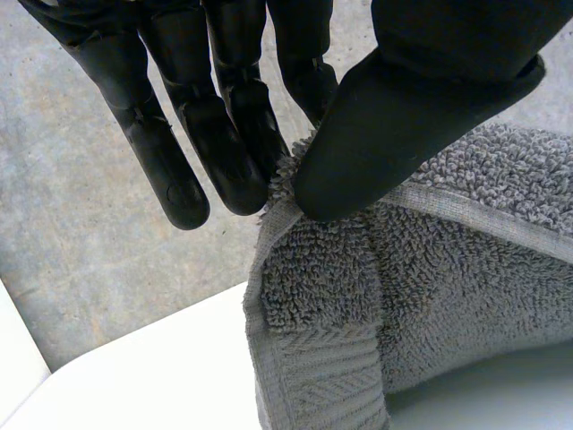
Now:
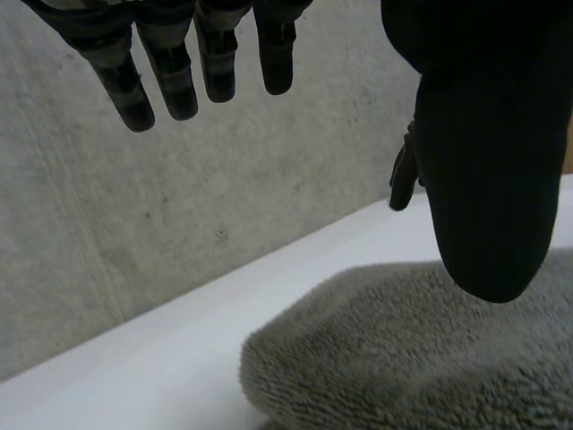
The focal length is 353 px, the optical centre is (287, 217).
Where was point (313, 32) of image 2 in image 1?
out of view
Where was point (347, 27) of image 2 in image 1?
out of view
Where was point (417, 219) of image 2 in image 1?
out of view
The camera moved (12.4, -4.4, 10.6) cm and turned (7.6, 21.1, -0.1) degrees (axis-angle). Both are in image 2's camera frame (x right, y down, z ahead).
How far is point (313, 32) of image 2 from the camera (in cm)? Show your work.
In image 1: out of view, so can't triangulate
Depth by eye ≈ 80.7 cm
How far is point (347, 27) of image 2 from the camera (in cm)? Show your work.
In image 1: out of view, so can't triangulate
Depth by eye ≈ 86.5 cm
